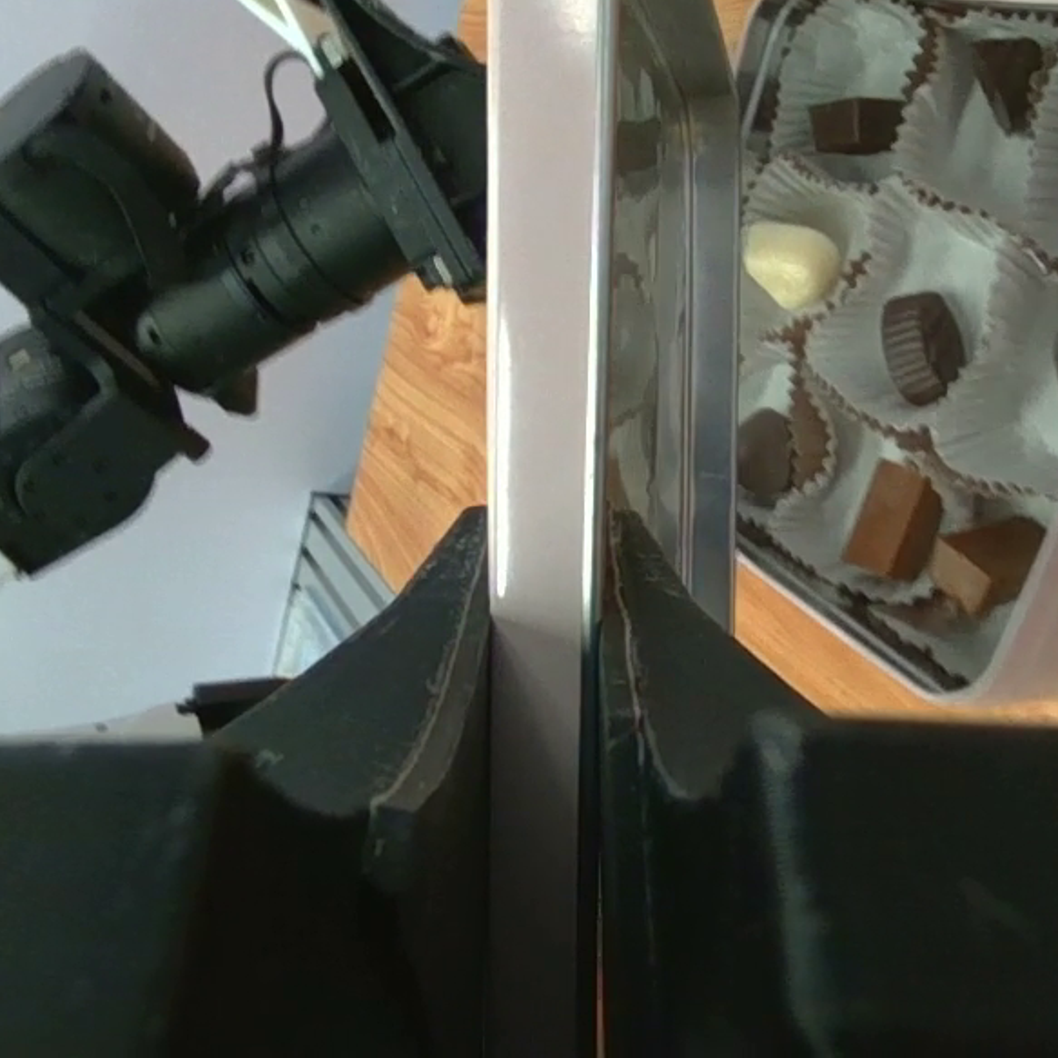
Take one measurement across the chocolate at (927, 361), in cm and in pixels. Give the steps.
Actual span ≈ 3.1 cm
Edges: (905, 295), (940, 398)
Span in pixels = sqrt((940 - 905)^2 + (398 - 295)^2) = 109 px
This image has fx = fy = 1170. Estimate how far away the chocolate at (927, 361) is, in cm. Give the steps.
Depth = focal length * actual span / span in pixels = 1170 * 3.1 / 109 = 33.3 cm
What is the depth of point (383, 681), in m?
0.088
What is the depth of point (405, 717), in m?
0.081
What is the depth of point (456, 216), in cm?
34.0
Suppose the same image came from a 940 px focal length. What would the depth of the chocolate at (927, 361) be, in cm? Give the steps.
Depth = focal length * actual span / span in pixels = 940 * 3.1 / 109 = 26.7 cm
